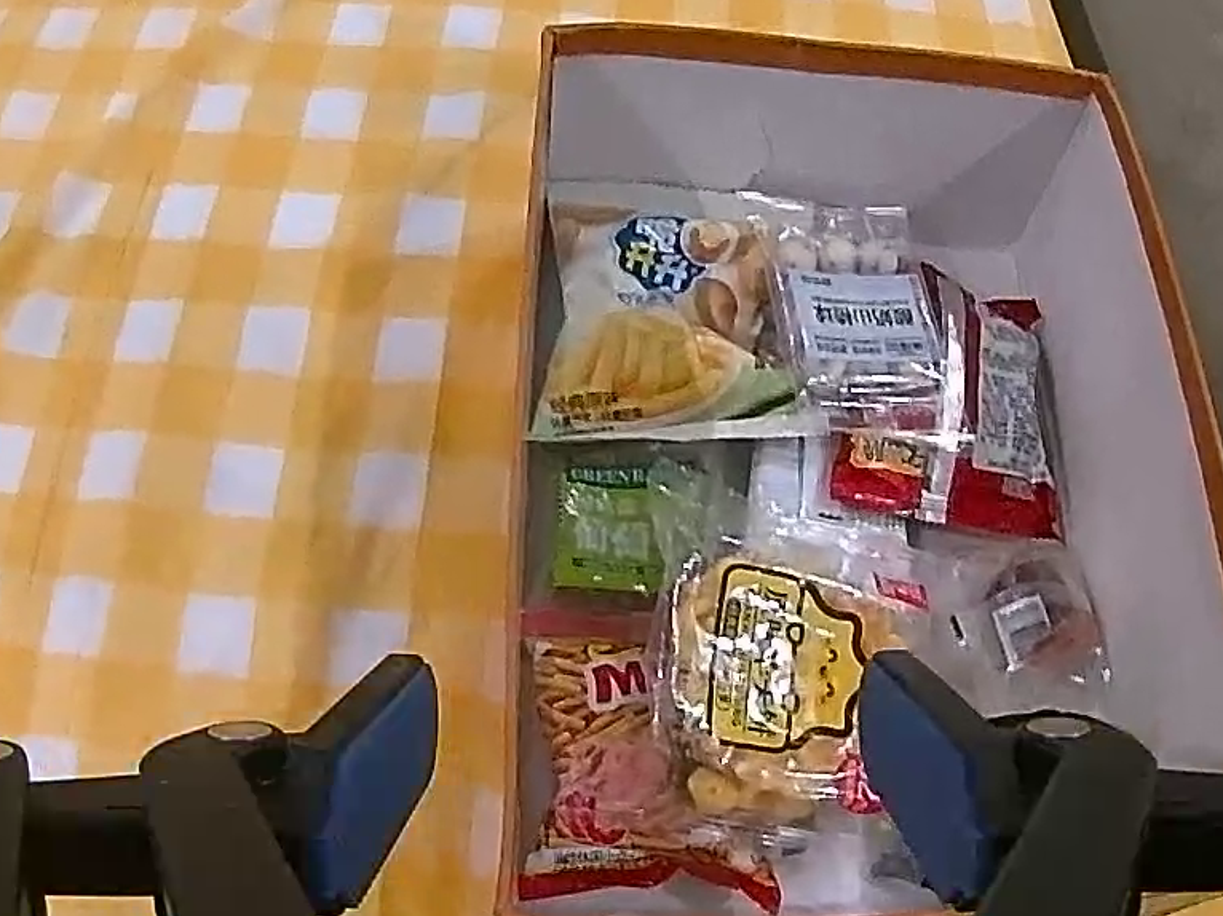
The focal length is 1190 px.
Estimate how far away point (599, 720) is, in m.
0.352
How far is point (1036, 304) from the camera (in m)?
0.459
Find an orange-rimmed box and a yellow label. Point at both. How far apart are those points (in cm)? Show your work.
Orange-rimmed box: at (1017, 168), depth ≈ 44.8 cm
Yellow label: at (786, 651), depth ≈ 34.3 cm
Difference in the image plane ≈ 19.6 cm
Depth difference = 44.8 − 34.3 = 10.5 cm
Total distance = √(difference in the image plane² + depth difference²) = √(19.6² + 10.5²) = 22.2 cm
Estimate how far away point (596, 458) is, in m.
0.412
